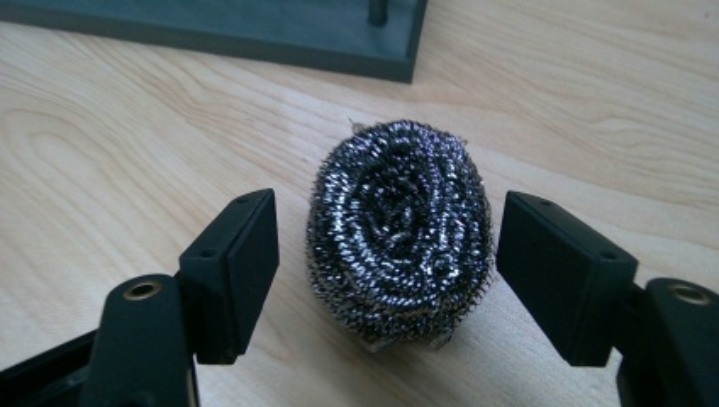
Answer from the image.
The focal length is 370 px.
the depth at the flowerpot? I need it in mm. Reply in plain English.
The camera can't see the flowerpot from here.

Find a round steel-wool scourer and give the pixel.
(399, 233)

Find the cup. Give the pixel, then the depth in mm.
No cup in view, so I can't say.

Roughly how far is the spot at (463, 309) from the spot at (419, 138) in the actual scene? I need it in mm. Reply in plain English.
I'd say 48 millimetres.

